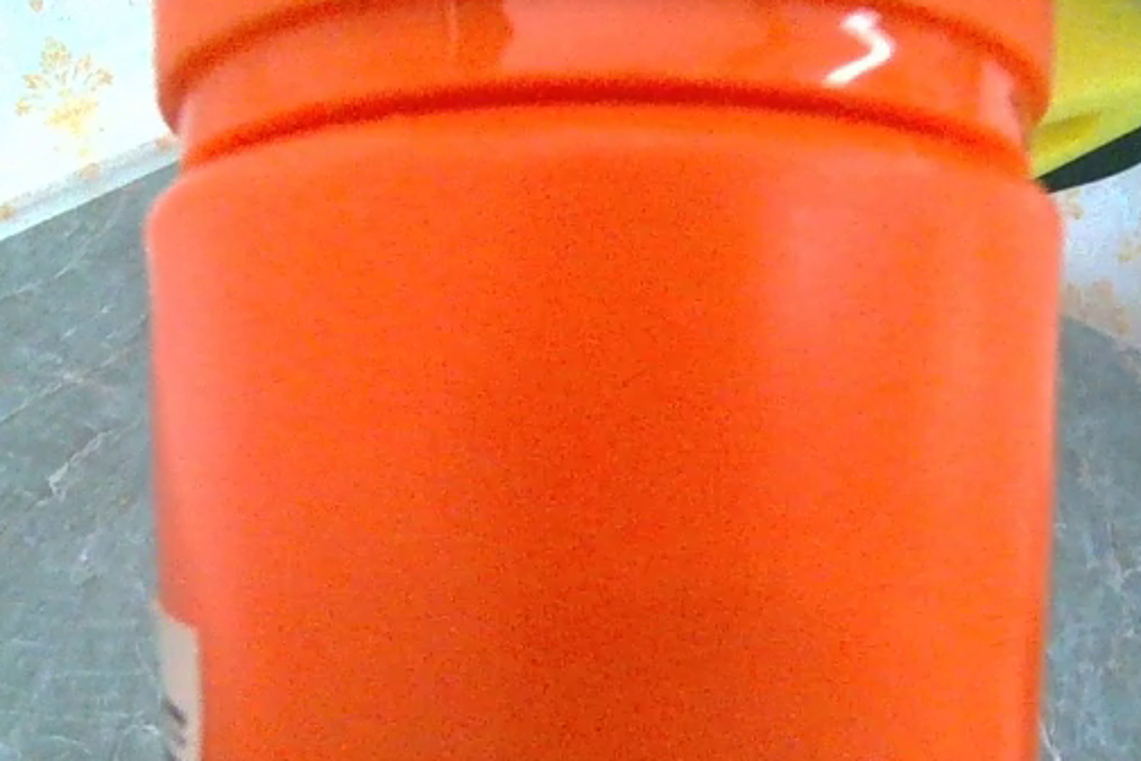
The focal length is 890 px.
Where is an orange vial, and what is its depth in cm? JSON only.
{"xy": [607, 275], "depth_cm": 4.1}
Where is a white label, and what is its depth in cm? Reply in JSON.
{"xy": [179, 642], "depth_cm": 5.2}
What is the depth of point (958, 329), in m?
0.046
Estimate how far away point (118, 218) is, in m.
0.489
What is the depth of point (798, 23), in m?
0.043
